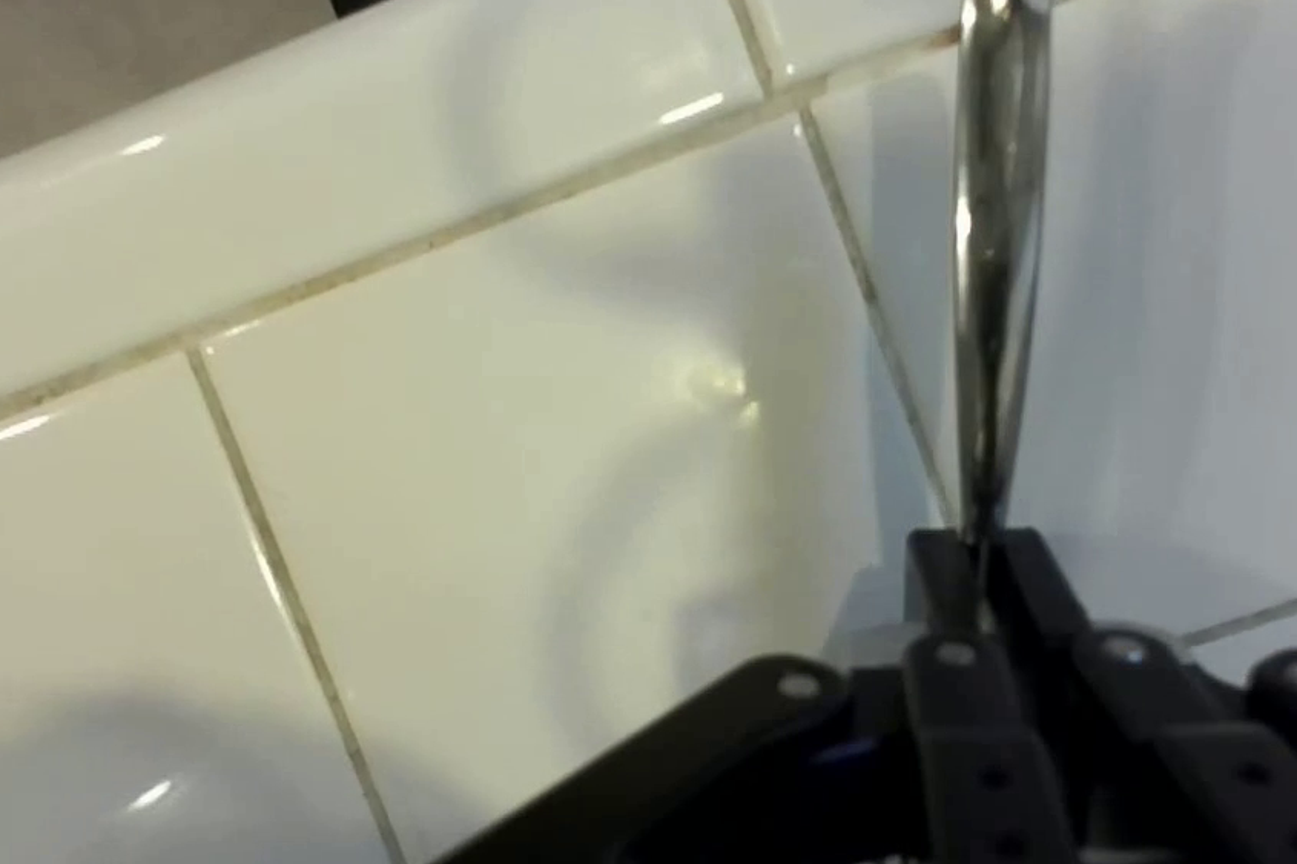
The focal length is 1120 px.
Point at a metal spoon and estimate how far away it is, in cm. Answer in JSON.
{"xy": [1003, 217], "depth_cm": 15.2}
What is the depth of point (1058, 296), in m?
0.183
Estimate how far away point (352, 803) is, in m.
0.203
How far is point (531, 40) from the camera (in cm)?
18.4
